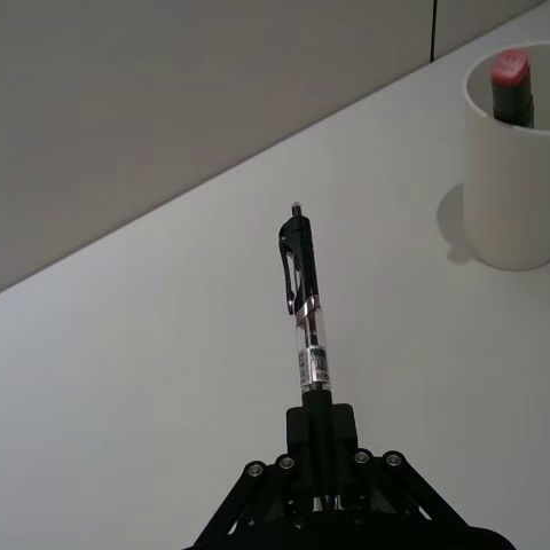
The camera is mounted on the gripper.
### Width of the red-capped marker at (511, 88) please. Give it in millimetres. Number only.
16

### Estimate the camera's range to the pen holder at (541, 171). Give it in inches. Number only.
9

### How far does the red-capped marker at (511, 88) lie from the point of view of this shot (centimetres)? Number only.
19

